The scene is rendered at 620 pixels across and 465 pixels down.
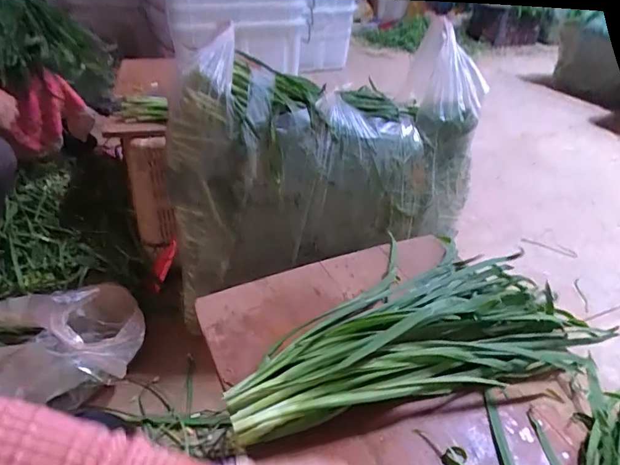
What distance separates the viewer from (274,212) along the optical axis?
805mm

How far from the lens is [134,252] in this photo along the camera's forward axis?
120.1 centimetres

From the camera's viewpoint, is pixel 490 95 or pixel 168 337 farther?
pixel 490 95

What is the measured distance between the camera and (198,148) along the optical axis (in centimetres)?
81.9

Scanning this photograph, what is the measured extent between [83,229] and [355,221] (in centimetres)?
68.8

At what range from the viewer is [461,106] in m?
0.822

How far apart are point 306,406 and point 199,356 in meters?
0.599

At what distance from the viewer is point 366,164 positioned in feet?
2.730

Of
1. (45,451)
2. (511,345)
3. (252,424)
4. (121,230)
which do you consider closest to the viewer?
(45,451)

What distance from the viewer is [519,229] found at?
4.786 ft

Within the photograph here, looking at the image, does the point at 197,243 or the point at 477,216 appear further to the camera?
the point at 477,216

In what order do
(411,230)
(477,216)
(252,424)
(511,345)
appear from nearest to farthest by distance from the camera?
(252,424) < (511,345) < (411,230) < (477,216)

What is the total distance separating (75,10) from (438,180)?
105.5cm

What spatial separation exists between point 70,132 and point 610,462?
1.359 m

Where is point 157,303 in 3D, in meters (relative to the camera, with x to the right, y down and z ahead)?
(-0.368, 0.172, 1.096)

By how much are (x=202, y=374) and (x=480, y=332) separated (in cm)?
62.5

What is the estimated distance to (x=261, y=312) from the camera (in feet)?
2.052

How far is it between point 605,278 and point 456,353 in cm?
103.4

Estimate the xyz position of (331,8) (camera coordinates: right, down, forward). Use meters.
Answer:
(0.094, -0.978, 1.984)

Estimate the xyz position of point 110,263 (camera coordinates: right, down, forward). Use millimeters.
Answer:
(-492, 77, 1119)

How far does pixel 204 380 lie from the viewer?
959 millimetres

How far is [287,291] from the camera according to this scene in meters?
0.658

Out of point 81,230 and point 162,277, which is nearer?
point 81,230
